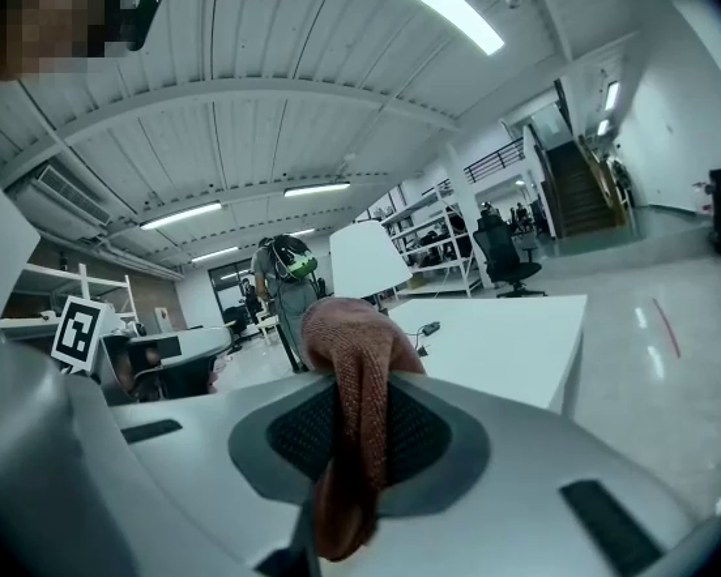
Give the depth of pixel <248, 163> relative to the camera.
Answer: 225cm
Give the depth of pixel <332, 94> relative to the camera.
Answer: 139cm
Give the depth of pixel <388, 257> relative to the camera.
Answer: 47cm
Give the depth of pixel <299, 208> relative to the camera.
Answer: 439cm
Give the depth of pixel <472, 106> relative to the camera.
Answer: 206cm
Give the depth of pixel <264, 169> relative to the camera.
Answer: 252cm
camera to pixel <459, 306> distance pls
Answer: 74cm
Q: distance between pixel <264, 169> and pixel <388, 257>?
Answer: 308cm
